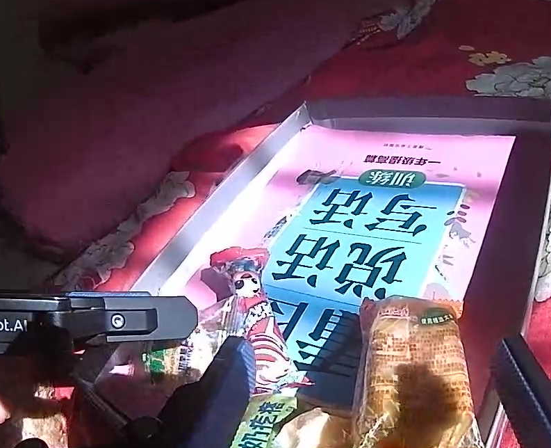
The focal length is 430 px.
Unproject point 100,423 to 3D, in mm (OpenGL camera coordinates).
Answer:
(-118, -122, -234)

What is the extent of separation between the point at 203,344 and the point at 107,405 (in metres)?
0.081

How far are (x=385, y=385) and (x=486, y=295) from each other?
3.49 inches

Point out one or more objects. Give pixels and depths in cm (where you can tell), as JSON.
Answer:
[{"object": "orange packet", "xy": [417, 397], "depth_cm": 12.6}, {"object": "shallow grey box", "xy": [543, 195]}]

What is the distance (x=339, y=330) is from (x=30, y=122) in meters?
0.429

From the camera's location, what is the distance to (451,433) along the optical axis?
0.112 m

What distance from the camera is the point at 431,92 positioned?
37.0cm

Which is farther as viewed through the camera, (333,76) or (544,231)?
(333,76)

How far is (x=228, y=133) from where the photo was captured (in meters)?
0.402

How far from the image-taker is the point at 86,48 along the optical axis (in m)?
0.795

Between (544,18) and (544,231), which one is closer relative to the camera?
(544,231)

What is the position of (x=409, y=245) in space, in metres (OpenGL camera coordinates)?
(0.077, -0.012, -0.238)

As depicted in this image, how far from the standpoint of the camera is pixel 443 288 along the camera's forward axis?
0.206 metres

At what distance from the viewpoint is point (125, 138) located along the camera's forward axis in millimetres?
421

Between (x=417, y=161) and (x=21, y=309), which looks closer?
(x=21, y=309)

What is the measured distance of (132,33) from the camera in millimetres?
765

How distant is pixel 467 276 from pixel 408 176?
4.15 inches

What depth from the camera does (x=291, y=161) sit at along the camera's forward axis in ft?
1.184
